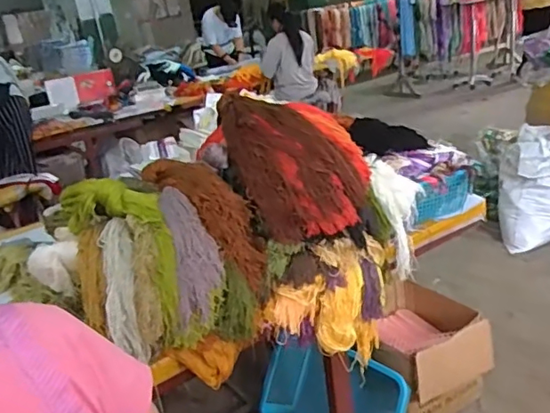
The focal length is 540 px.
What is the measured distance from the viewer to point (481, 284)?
2.19 meters

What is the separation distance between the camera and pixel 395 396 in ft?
4.50

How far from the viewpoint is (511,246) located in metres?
2.41

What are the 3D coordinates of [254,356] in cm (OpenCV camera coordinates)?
(-6.5, 48.7, 174.8)

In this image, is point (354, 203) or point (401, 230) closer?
point (354, 203)

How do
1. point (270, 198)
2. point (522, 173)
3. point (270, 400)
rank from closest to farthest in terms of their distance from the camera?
point (270, 198)
point (270, 400)
point (522, 173)

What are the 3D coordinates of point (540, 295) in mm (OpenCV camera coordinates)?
(1023, 345, 2075)

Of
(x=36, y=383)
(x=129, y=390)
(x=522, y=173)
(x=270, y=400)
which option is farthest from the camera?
(x=522, y=173)

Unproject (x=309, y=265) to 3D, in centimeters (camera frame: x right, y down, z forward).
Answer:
(6.3, 10.8, 98.4)

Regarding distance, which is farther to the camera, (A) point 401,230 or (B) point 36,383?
(A) point 401,230

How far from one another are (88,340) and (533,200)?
223.7 centimetres

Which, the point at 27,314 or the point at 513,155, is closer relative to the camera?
the point at 27,314

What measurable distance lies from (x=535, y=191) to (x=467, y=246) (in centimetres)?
37.7

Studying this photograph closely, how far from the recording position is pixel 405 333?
5.730ft

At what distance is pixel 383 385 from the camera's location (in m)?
1.38

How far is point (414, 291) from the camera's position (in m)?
1.77

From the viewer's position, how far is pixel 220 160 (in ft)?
3.52

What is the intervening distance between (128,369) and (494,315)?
1.70 meters

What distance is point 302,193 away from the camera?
3.284ft

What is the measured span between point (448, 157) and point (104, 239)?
78.6cm

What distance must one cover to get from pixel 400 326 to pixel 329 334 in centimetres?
79.8

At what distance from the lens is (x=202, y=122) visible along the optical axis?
6.274ft

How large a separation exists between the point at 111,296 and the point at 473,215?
0.89m
